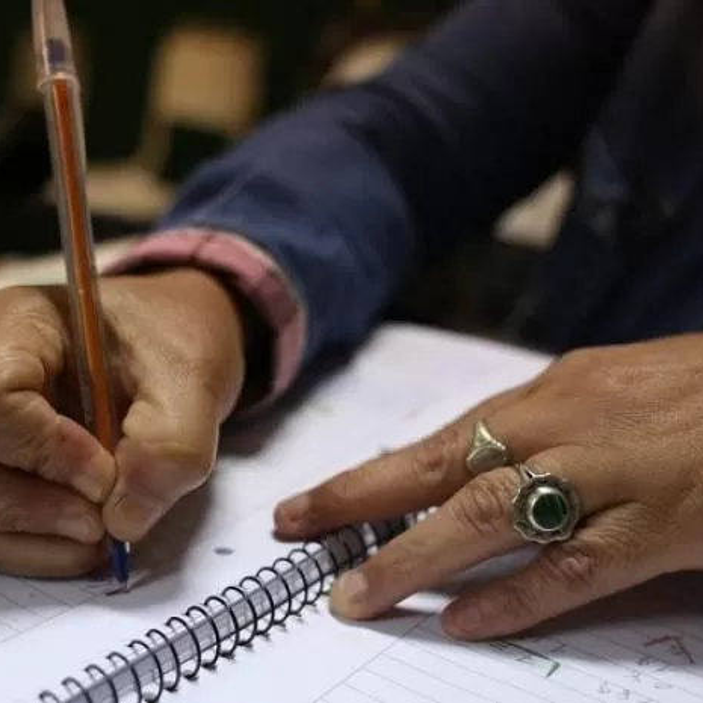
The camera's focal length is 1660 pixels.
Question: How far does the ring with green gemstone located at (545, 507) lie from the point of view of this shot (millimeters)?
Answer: Its depth is about 483 millimeters.

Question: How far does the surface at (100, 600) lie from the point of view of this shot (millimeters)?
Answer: Its depth is about 495 millimeters.

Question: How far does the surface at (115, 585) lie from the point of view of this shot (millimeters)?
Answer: Its depth is about 502 millimeters.

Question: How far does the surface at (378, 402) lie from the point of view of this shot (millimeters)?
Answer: Its depth is about 631 millimeters.

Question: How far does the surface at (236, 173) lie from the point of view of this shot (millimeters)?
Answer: Its depth is about 670 millimeters.

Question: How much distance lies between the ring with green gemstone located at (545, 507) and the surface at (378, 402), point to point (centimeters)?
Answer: I get 15.4 centimeters.

